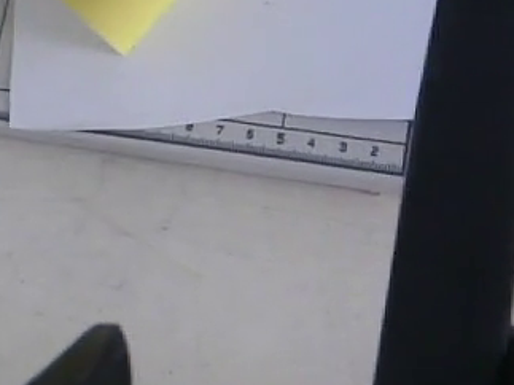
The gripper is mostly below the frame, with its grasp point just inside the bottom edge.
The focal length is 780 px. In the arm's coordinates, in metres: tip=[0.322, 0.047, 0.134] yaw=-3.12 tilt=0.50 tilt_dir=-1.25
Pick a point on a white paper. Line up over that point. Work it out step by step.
White paper: pixel (307, 16)
Spot straight below the gripper: (372, 320)
Offset right in the picture ~ -0.018 m
Offset up in the picture ~ 0.097 m
Picture right, in the arm's axes = (cos(yaw), sin(yaw)) = (cos(-3.12), sin(-3.12)) = (-1.000, -0.022)
Picture up, in the arm's axes = (-sin(yaw), cos(yaw)) = (0.022, -1.000)
Move = offset right * picture right + offset up * picture up = -0.018 * (-1.000, -0.022) + 0.097 * (0.022, -1.000) = (0.020, -0.097) m
New position = tip + move = (0.322, 0.047) + (0.020, -0.097) = (0.342, -0.050) m
Length of the move = sqrt(0.020**2 + (-0.097)**2) = 0.099 m
Already lined up (within 0.02 m)? 0.099 >= 0.02, so no
